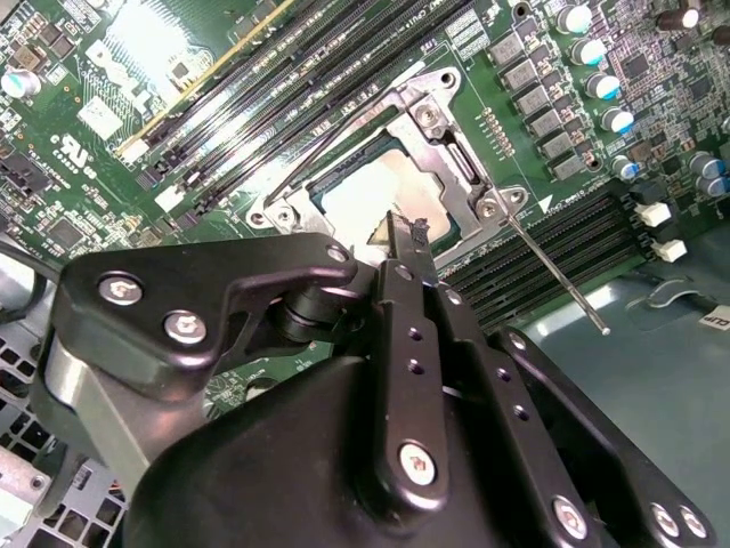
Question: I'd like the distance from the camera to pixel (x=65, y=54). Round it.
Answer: 16 centimeters

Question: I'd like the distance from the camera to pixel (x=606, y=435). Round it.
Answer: 9 centimeters

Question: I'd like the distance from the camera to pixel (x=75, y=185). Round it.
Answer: 19 centimeters

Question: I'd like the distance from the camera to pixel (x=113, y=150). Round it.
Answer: 18 centimeters

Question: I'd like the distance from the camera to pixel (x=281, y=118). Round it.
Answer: 17 centimeters

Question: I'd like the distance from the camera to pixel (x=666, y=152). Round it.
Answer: 18 centimeters

